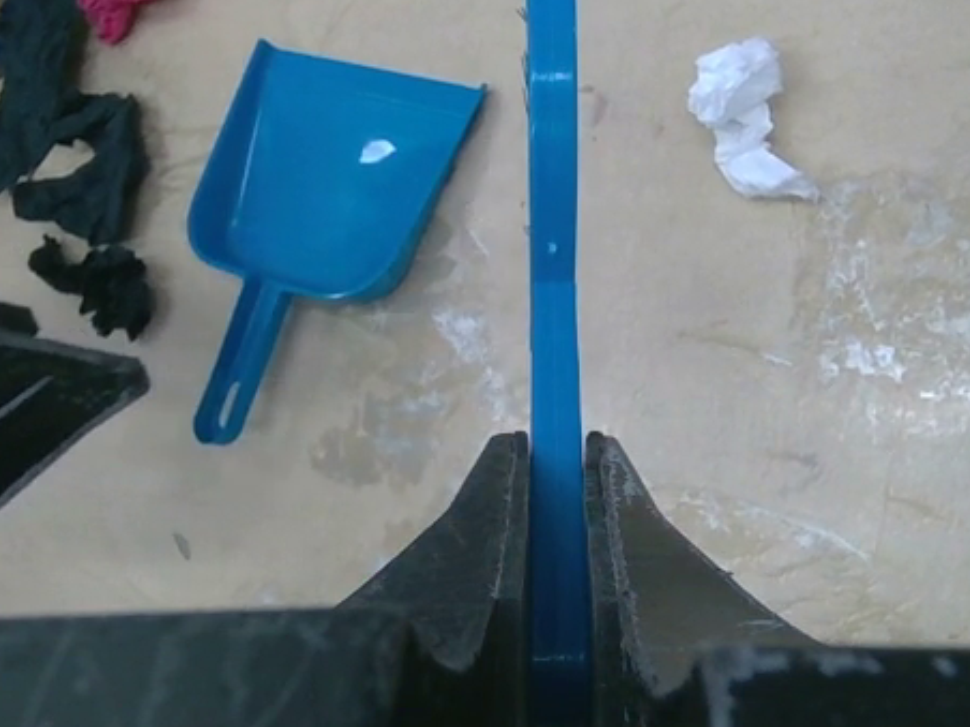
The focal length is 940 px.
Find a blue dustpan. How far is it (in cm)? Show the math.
Pixel: (340, 138)
Edges: (209, 442), (370, 70)
Size in pixels = √((370 − 209)² + (442 − 70)²) = 405 px
Real size ≈ 18.3 cm
Distance from the camera = focal length × real size / size in pixels = 940 × 18.3 / 405 = 42.5 cm
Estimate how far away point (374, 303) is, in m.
0.408
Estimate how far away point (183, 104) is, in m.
0.469
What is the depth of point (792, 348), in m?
0.341
